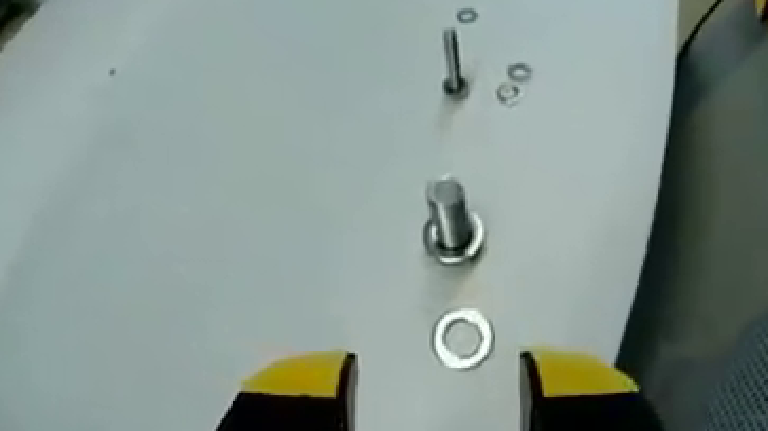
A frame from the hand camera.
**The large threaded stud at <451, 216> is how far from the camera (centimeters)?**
around 23.2 cm

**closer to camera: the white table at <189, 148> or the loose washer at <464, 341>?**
the loose washer

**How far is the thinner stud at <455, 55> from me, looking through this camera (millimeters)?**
around 315 mm

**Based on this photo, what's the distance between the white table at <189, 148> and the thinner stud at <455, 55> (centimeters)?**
around 24.6 cm

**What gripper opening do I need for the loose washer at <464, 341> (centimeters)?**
around 3.6 cm

